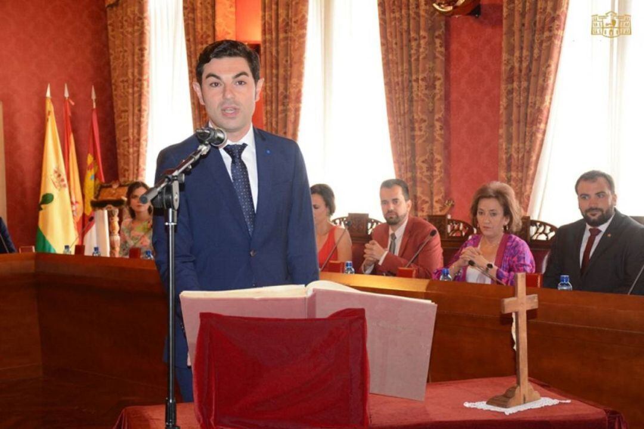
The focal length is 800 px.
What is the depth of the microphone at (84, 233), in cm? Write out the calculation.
Edge pixels: (83, 215), (84, 245)
Physical span across the view ≈ 31.9 cm
Span in the image = √((84 - 83)² + (245 - 215)²) = 30 px
Depth = focal length · physical span / span in the image = 800 · 31.9 / 30 = 850.7 cm
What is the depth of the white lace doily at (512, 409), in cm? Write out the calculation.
Edge pixels: (464, 406), (571, 400)
Physical span across the view ≈ 25.1 cm
Span in the image = √((571 - 464)² + (406 - 400)²) = 107 px
Depth = focal length · physical span / span in the image = 800 · 25.1 / 107 = 187.7 cm
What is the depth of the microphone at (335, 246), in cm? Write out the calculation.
Edge pixels: (349, 221), (321, 270)
Physical span across the view ≈ 36.2 cm
Span in the image = √((349 - 321)² + (270 - 221)²) = 56 px
Depth = focal length · physical span / span in the image = 800 · 36.2 / 56 = 517.1 cm
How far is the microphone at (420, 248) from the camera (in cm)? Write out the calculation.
Edge pixels: (436, 229), (404, 267)
Physical span across the view ≈ 28.1 cm
Span in the image = √((436 - 404)² + (267 - 229)²) = 50 px
Depth = focal length · physical span / span in the image = 800 · 28.1 / 50 = 449.6 cm
